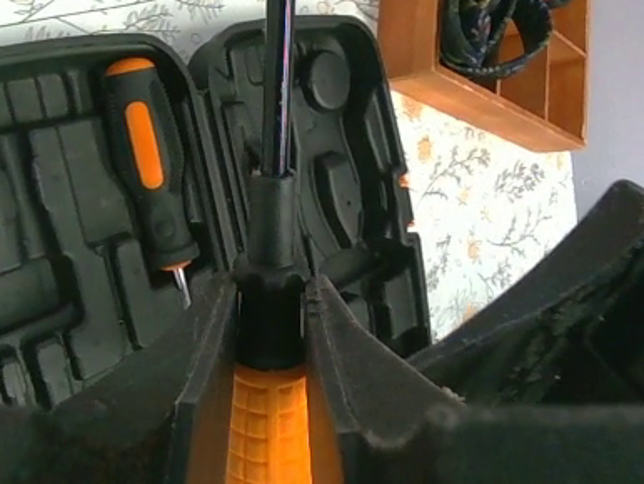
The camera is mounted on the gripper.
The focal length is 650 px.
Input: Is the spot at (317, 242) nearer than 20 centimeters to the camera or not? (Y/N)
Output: N.
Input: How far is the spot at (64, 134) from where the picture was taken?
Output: 26.8 centimeters.
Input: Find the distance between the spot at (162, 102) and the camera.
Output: 28.5 centimeters.
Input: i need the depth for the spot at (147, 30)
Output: 31.8 centimeters.
